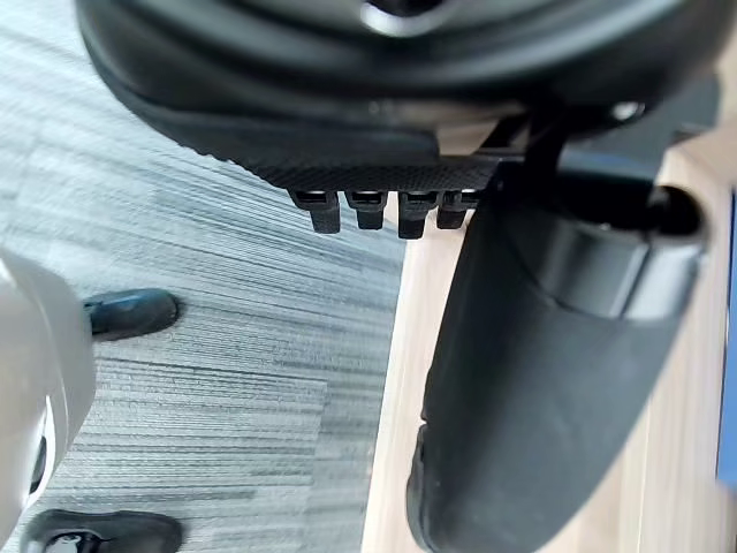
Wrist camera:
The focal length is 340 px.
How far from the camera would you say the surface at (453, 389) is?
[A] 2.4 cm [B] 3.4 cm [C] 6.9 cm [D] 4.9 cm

C

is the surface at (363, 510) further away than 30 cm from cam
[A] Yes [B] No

A

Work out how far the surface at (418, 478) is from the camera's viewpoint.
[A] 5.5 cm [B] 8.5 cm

B

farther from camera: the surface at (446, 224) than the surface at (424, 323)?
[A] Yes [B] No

B

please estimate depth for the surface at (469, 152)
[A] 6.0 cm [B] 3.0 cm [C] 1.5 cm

A

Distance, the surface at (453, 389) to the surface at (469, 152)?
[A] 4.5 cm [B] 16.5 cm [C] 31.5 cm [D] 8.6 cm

A

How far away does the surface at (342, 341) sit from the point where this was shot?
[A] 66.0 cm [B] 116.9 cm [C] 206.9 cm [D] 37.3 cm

A

